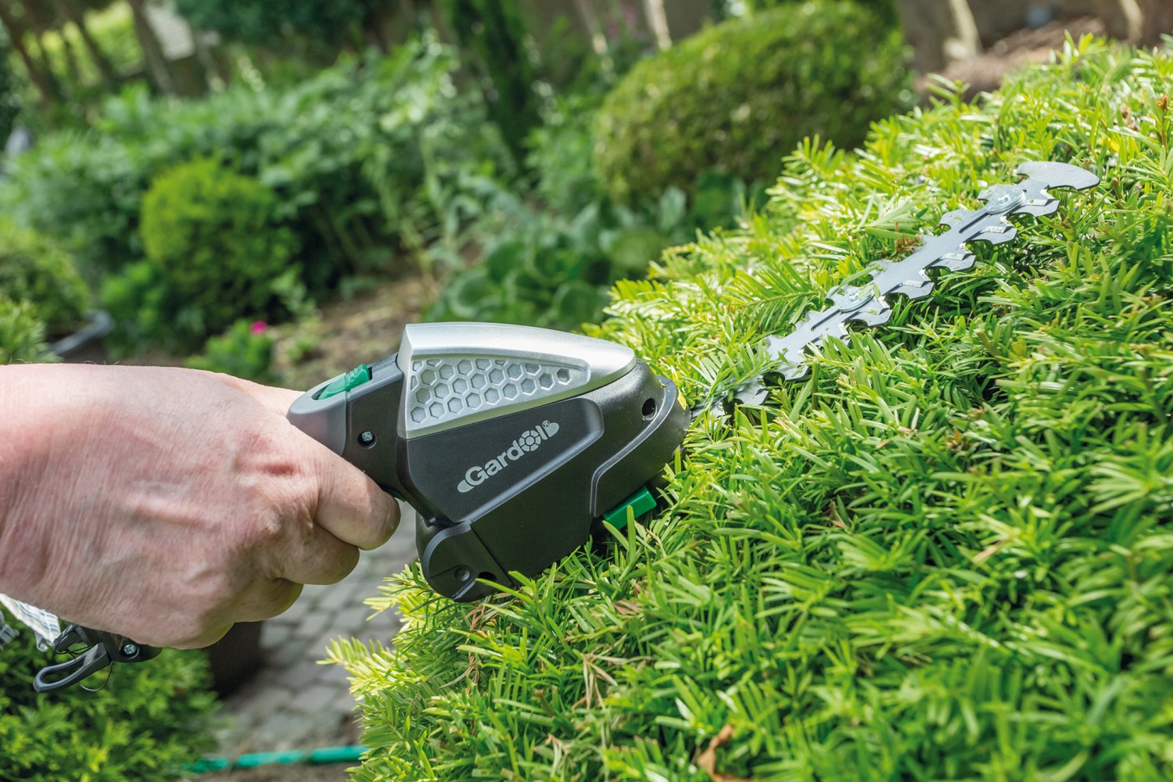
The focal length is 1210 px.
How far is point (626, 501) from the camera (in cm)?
49.4
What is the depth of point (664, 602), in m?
0.452
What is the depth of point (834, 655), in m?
0.428
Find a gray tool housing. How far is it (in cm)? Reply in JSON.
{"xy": [500, 439], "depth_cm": 49.6}
